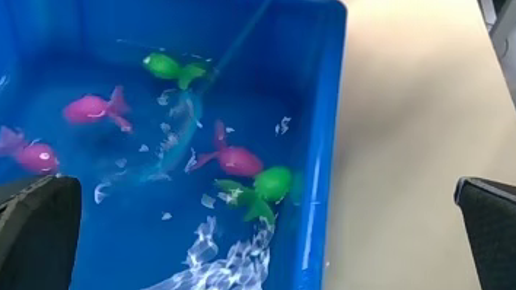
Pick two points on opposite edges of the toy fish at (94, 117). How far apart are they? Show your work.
Physical size ≈ 3.0 cm
Opposite edges: (73, 123), (128, 108)
Size in the image = √((128 − 73)² + (123 − 108)²) = 57 px
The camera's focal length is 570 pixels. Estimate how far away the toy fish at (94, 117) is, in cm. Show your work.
Distance from the camera = focal length × physical size / size in the image = 570 × 3.0 / 57 = 30.0 cm
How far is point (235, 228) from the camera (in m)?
0.267
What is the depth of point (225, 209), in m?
0.274
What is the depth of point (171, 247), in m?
0.256
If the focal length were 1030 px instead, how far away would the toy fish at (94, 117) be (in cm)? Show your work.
Distance from the camera = focal length × physical size / size in the image = 1030 × 3.0 / 57 = 54.2 cm
